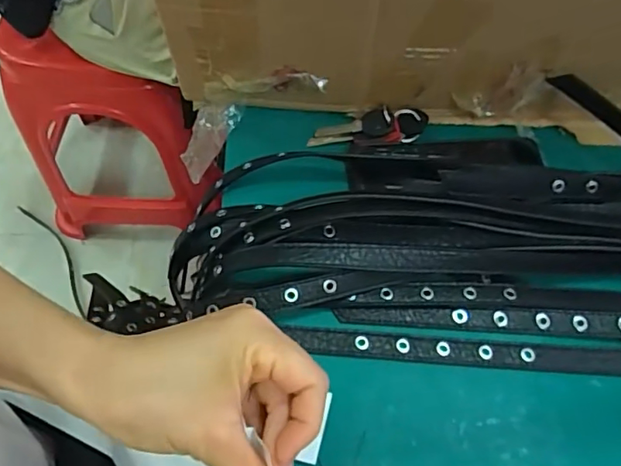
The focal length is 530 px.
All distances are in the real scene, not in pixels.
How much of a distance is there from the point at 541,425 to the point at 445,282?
4.48 inches

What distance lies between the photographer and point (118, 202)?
42.45 inches

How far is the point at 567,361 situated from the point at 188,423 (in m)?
0.274

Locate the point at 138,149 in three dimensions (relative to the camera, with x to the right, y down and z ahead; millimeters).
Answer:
(-418, -206, 1305)

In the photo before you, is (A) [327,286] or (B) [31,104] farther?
(B) [31,104]

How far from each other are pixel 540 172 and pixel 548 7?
0.125 m

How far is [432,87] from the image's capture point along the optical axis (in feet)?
1.497

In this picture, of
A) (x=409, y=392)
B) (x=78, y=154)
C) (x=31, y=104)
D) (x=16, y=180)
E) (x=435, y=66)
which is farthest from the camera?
(x=78, y=154)

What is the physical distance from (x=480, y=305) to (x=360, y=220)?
11.1 centimetres

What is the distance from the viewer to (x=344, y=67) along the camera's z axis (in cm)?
43.8

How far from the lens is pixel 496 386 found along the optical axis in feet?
1.222

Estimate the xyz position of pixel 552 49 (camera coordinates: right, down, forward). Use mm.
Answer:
(191, -145, 414)

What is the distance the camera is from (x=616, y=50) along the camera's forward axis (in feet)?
1.357

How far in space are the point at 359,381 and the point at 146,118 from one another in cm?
66.9

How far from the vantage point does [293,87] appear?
464 mm

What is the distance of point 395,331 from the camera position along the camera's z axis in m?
0.390

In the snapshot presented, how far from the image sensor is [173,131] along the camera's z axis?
90.1cm

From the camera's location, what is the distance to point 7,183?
4.064ft

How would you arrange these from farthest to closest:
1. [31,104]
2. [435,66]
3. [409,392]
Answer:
1. [31,104]
2. [435,66]
3. [409,392]

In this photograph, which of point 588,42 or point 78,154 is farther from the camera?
point 78,154

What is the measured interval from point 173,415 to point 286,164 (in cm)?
26.4

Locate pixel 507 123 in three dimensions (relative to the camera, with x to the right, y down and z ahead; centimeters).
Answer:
(18.2, -10.1, 48.6)

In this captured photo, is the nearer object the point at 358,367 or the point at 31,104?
the point at 358,367
